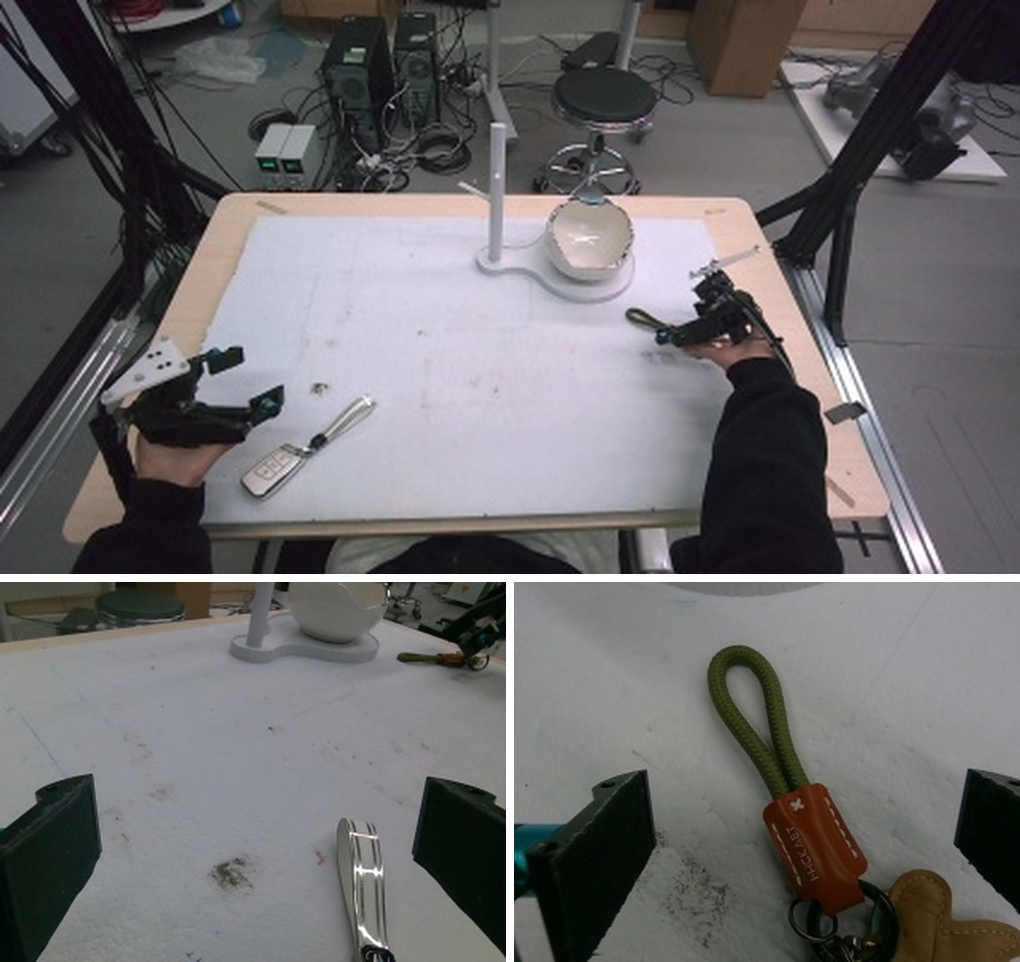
am i right that the strap at [363, 884] is further from camera than the spot at pixel [291, 844]
Yes or no?
no

Which one's further back, the spot at pixel [211, 830] or the spot at pixel [399, 621]?
the spot at pixel [399, 621]

How far is the spot at pixel [82, 768] to the strap at [363, 884] in cm?
19.0 centimetres

Tell me the distance from the camera to the spot at pixel [441, 603]. I need it in cm.
419.2 centimetres

Quick check: how far is the spot at pixel [211, 830] from the spot at pixel [291, 844] in cm?
4.9 centimetres

If you measured straight from the spot at pixel [441, 603] to the spot at pixel [408, 712] with a ruler, what would you get in cm?
468.9 centimetres

what is distance of the spot at pixel [192, 675] to the camera
I need it in cm.
37.1 centimetres

What's the depth of the spot at pixel [82, 768] in this frame in cm?
23.0 centimetres

